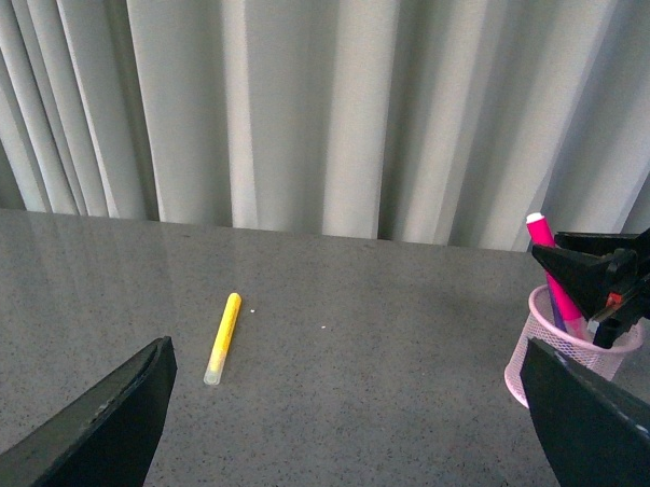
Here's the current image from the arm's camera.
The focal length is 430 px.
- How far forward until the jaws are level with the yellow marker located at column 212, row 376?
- 9.0 in
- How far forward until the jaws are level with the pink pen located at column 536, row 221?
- 9.0 in
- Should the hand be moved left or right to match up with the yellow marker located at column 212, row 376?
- left
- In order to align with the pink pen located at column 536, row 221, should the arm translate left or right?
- right
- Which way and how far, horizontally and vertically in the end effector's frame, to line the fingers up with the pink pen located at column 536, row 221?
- 6.8 in right; 2.7 in down
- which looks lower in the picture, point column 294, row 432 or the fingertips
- point column 294, row 432
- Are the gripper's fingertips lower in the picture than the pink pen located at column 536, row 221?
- yes
